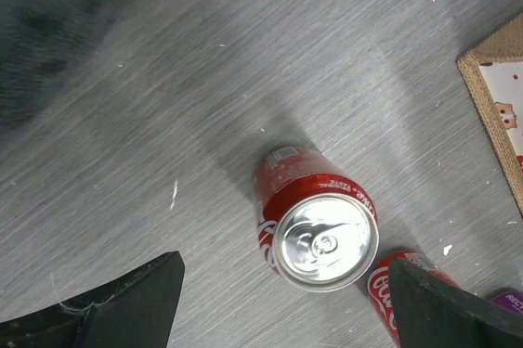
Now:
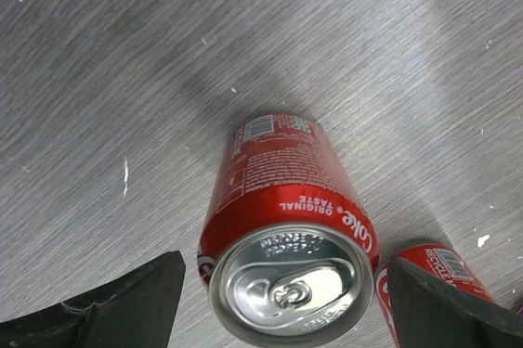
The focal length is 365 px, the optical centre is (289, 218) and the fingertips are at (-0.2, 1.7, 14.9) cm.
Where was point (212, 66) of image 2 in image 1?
[249, 112]
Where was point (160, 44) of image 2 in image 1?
[213, 96]
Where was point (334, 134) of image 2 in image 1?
[334, 163]
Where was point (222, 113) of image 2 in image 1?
[253, 146]
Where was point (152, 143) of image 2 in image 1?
[198, 168]
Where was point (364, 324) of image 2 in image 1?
[358, 325]
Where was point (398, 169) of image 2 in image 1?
[381, 191]
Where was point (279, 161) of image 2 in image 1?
[310, 165]
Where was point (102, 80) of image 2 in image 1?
[167, 120]
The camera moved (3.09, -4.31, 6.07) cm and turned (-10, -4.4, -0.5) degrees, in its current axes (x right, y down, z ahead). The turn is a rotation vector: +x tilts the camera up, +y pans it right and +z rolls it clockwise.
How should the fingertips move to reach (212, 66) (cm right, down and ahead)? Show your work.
Match in image 1: (249, 112)
Lens distortion: small
With the camera's turn undone = (249, 112) rotated by (10, 4.4, 0.5) degrees = (277, 39)
Parallax in x = 277 - 212 = 65 px
Pixels from centre = 277 - 289 = -12 px
Depth = (focal length * move right - pixels from centre * move ahead) / parallax = (365 * 3.09 - (-12) * 6.07) / 65 = (1127.85 - (-72.84)) / 65 = 1200.69 / 65 = 18.5 cm
Right of the camera = (x - centre x) * depth / focal length = (212 - 289) * 18.5 / 365 = -3.9 cm
Down from the camera = (y - centre y) * depth / focal length = (66 - 218) * 18.5 / 365 = -7.7 cm
From the fingertips = (right, down, depth) - fingertips = (-3.9, -7.7, 18.5) - (-0.2, 1.7, 14.9) = (-3.7, -9.4, 3.6) cm
Is that point where the fingertips would close? no
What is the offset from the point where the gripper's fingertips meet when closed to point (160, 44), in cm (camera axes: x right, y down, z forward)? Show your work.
Match in image 1: (213, 96)
Lens distortion: small
With the camera's turn undone = (213, 96) rotated by (10, 4.4, 0.5) degrees = (239, 22)
Parallax in x = 239 - 160 = 79 px
Pixels from centre = 239 - 289 = -50 px
Depth = (focal length * move right - pixels from centre * move ahead) / parallax = (365 * 3.09 - (-50) * 6.07) / 79 = (1127.85 - (-303.5)) / 79 = 1431.35 / 79 = 18.1 cm
Right of the camera ≈ -6.5 cm
Down from the camera ≈ -8.8 cm
From the fingertips = (right, down, depth) - fingertips = (-6.5, -8.8, 18.1) - (-0.2, 1.7, 14.9) = (-6.3, -10.5, 3.2) cm
Is that point where the fingertips would close? no
